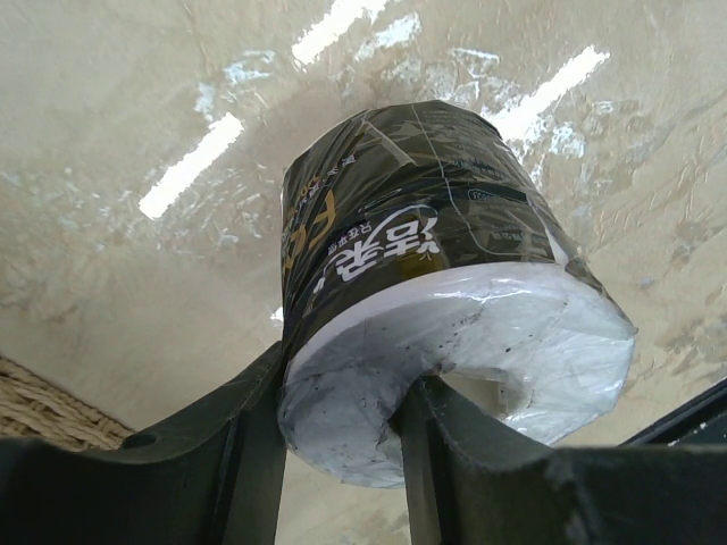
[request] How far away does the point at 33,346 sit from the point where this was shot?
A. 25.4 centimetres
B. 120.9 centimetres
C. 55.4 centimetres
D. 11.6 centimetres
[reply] A.
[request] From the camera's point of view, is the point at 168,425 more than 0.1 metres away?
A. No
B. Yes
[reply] A.
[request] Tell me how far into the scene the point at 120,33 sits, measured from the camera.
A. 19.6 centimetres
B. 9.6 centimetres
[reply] A.
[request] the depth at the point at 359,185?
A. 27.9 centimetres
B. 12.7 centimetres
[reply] B.
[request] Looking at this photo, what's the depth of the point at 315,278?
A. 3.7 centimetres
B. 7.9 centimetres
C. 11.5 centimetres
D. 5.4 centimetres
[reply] C.
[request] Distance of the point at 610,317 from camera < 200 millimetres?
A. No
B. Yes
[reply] B.
